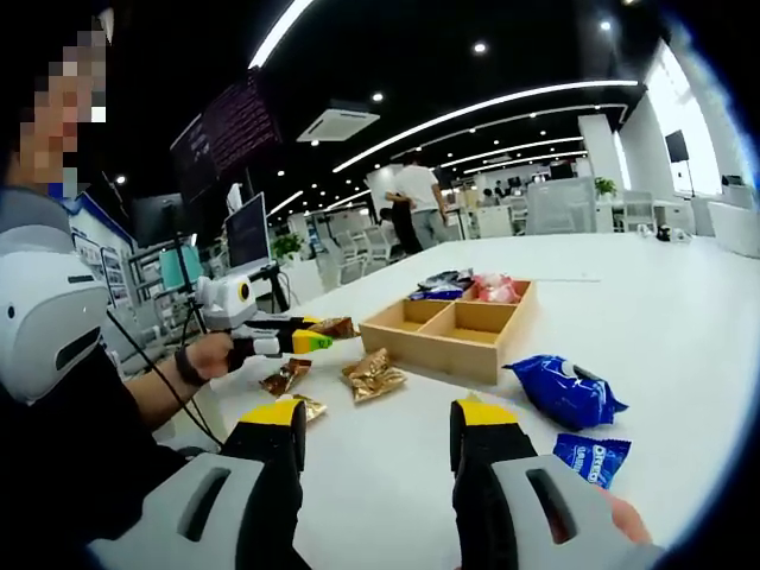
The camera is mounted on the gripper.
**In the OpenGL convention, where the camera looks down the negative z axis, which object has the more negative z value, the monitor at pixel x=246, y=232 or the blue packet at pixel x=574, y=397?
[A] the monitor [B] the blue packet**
[A]

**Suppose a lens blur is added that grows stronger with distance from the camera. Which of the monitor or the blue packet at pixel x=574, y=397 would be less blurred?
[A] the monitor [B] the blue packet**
[B]

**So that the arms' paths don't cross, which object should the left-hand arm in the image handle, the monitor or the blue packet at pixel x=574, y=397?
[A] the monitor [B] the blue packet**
[A]

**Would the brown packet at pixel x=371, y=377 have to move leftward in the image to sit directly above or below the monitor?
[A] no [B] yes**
[B]

